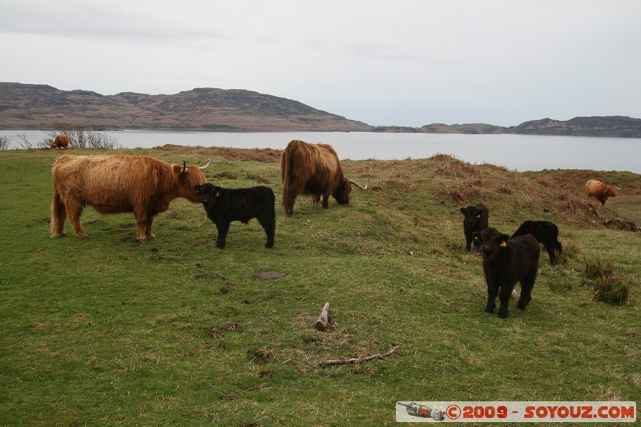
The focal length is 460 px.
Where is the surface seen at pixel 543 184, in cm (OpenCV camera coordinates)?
(1023, -132, 2117)

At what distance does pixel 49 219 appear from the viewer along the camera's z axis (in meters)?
11.3

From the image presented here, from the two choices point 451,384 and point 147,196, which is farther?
point 147,196

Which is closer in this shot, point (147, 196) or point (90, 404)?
point (90, 404)

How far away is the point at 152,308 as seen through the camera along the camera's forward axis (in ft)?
21.1

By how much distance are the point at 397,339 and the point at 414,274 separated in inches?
104

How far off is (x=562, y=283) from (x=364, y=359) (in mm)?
5180

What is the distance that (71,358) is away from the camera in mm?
5008

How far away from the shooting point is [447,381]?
191 inches

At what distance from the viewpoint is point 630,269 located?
32.1ft

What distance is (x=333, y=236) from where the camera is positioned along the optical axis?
10.4 metres

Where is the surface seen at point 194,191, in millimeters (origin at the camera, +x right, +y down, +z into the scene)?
(-2702, -463, 9891)

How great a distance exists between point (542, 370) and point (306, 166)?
774 centimetres

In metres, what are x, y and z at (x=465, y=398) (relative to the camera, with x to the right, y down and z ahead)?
(1.43, 1.82, 4.54)

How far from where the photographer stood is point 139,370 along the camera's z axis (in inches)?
190

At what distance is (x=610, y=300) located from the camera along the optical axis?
7.68m

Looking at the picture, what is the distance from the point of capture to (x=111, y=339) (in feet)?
18.0

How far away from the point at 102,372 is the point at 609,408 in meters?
5.05

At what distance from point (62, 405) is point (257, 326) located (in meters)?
2.35

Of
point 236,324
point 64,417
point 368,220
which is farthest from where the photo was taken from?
point 368,220

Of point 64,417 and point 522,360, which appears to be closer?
point 64,417

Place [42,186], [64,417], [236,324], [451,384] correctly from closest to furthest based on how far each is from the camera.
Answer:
[64,417] < [451,384] < [236,324] < [42,186]

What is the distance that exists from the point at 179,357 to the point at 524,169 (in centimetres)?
4036
